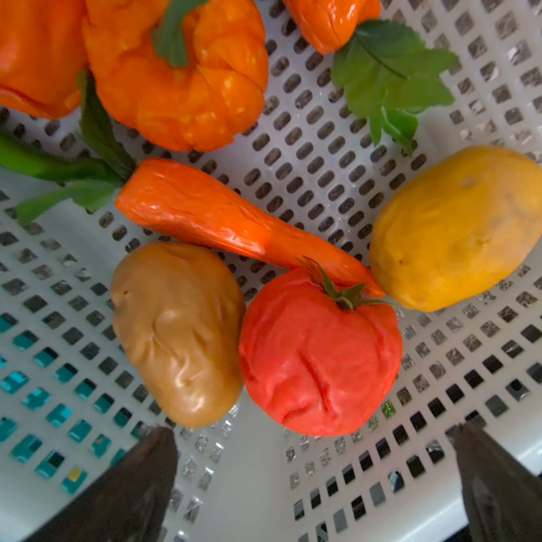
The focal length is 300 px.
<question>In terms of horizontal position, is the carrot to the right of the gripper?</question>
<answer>no</answer>
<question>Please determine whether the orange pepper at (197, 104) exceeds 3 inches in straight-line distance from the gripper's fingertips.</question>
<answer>yes</answer>
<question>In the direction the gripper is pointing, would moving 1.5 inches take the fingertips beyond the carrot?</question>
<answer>no</answer>
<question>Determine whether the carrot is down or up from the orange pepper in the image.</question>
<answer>down</answer>
